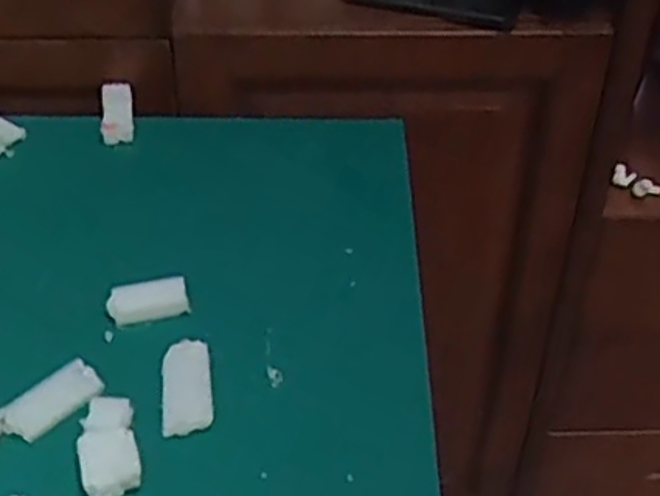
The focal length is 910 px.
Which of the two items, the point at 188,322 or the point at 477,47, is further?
the point at 477,47

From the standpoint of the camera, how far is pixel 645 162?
0.974 meters

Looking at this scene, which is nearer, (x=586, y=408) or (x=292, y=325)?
(x=292, y=325)

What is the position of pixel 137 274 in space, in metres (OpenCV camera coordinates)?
(-0.130, 0.018, 0.611)

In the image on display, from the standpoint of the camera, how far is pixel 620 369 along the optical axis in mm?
1079

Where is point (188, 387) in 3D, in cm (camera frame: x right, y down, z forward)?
(-8.4, 8.3, 53.6)

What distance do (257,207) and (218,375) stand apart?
16.4cm

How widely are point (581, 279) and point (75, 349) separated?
619 millimetres

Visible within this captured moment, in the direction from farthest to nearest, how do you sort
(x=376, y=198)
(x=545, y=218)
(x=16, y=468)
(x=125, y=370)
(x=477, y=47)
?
1. (x=545, y=218)
2. (x=477, y=47)
3. (x=376, y=198)
4. (x=125, y=370)
5. (x=16, y=468)

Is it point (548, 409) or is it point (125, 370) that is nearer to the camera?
point (125, 370)

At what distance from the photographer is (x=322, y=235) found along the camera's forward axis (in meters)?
0.656

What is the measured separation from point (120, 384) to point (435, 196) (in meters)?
0.484

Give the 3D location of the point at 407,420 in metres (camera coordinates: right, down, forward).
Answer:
(0.045, 0.100, 0.525)

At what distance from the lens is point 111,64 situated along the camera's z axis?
790 millimetres

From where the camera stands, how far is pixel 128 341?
1.878 ft

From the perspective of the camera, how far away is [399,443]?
51.4 cm

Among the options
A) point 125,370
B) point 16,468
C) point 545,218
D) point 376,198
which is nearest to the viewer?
point 16,468

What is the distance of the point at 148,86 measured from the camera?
809 mm

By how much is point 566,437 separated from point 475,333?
0.215 meters

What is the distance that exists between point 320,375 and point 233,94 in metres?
0.375

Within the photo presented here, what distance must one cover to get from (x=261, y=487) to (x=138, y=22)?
44.7 cm

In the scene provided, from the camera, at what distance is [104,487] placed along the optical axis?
0.474 metres

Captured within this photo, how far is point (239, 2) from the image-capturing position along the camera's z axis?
0.936 m
